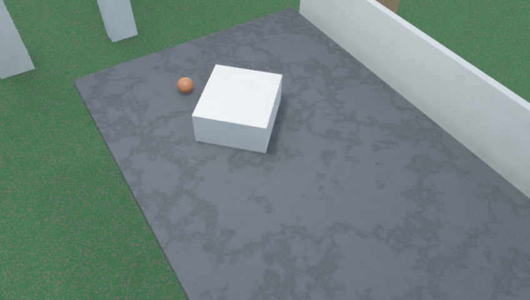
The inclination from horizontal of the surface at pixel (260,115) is 0 degrees.
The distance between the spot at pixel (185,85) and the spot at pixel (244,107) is 20 centimeters.
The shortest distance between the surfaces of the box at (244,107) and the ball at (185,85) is 6 centimeters.
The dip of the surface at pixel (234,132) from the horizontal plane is 90 degrees.
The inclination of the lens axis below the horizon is 49 degrees.
